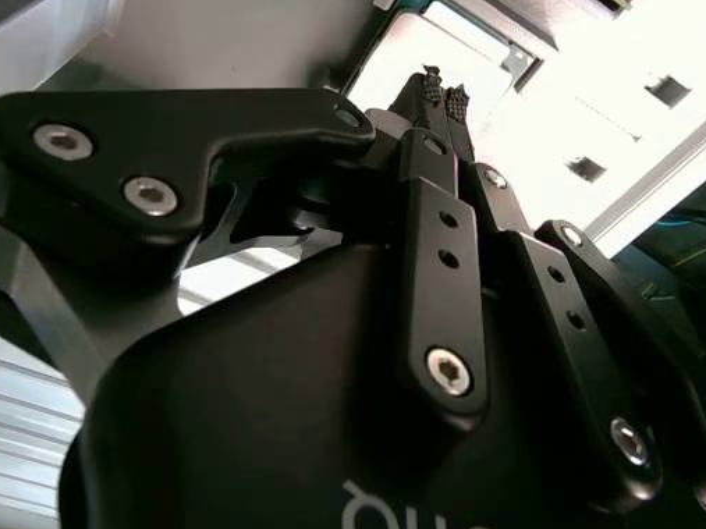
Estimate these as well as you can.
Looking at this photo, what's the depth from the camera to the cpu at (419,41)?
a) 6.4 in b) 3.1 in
a
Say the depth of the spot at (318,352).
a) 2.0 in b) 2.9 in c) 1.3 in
b
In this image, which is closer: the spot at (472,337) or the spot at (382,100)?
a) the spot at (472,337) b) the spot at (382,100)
a
